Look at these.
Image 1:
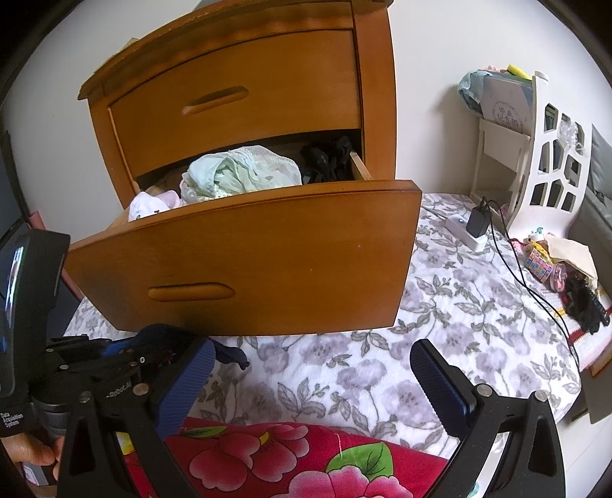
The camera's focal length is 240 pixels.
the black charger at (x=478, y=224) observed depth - 0.43 m.
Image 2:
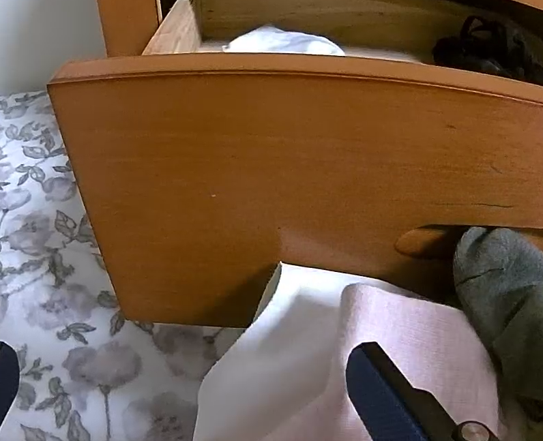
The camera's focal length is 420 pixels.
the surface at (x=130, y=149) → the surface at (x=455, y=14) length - 0.39 m.
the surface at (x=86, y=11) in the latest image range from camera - 0.62 m.
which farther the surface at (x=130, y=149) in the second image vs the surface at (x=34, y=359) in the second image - The surface at (x=34, y=359) in the second image.
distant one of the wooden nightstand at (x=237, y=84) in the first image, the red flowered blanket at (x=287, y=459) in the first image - The wooden nightstand.
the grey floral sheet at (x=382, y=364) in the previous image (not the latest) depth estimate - 0.32 m.
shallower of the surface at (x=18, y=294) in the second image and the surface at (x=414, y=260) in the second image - The surface at (x=414, y=260) in the second image.
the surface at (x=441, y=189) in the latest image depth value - 0.16 m.
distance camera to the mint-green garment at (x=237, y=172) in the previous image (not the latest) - 0.22 m.
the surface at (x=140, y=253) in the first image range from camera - 0.16 m.
